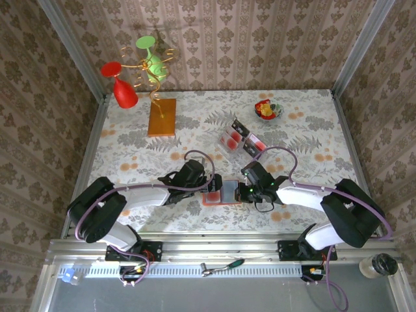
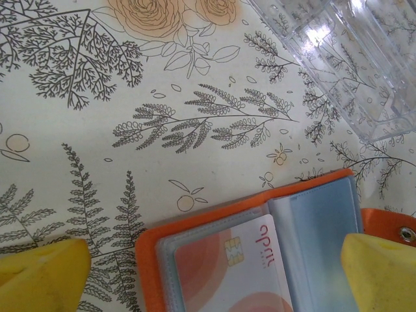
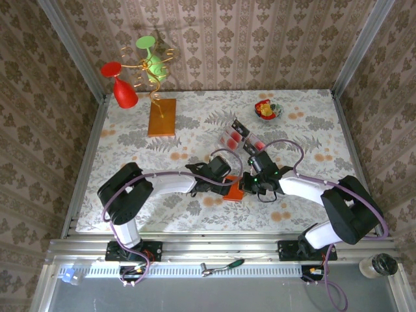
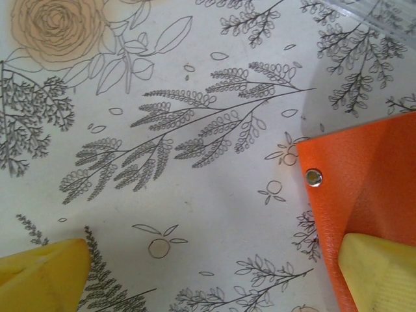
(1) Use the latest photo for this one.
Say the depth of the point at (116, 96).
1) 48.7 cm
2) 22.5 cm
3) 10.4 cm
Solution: 3) 10.4 cm
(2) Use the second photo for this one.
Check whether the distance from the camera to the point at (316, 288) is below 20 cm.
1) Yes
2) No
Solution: 1) Yes
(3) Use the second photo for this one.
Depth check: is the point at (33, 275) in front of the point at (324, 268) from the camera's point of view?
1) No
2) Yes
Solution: 2) Yes
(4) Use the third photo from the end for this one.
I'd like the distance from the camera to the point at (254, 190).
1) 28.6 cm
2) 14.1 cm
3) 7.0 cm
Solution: 2) 14.1 cm
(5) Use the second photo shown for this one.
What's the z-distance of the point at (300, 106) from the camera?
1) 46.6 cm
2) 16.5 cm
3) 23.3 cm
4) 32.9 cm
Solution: 2) 16.5 cm
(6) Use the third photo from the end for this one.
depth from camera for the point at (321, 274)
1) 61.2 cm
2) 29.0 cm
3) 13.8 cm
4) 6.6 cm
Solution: 3) 13.8 cm
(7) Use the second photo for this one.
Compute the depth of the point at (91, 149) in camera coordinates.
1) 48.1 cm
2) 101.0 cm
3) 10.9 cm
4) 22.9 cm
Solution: 3) 10.9 cm
